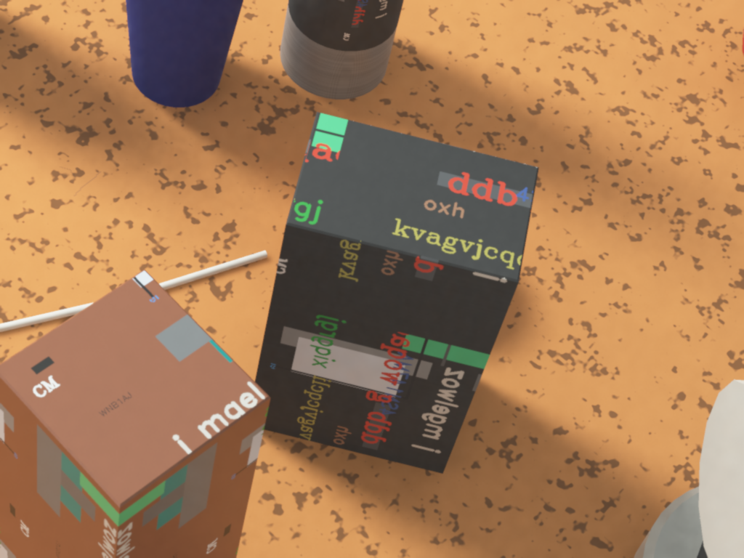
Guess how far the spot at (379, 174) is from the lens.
about 75.0 cm
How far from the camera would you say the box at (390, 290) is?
about 75.2 cm
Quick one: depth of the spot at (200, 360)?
about 65.6 cm
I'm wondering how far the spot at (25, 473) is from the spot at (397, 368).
about 18.8 cm
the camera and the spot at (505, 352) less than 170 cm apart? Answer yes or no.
yes
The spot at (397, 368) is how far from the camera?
about 79.9 cm
